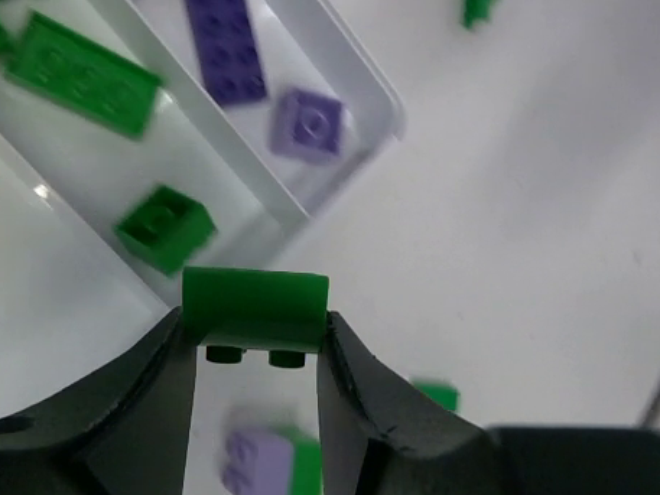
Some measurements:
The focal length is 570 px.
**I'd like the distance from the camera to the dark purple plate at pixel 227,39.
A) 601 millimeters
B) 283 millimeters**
B

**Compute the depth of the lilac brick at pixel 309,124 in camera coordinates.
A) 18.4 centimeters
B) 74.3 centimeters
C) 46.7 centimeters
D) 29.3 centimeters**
D

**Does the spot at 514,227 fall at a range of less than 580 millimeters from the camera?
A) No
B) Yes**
B

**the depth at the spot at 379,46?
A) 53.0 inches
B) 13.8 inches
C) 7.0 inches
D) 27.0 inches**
B

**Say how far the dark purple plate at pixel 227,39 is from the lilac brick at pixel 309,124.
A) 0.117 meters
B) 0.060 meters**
B

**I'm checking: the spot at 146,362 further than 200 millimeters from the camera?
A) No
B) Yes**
A

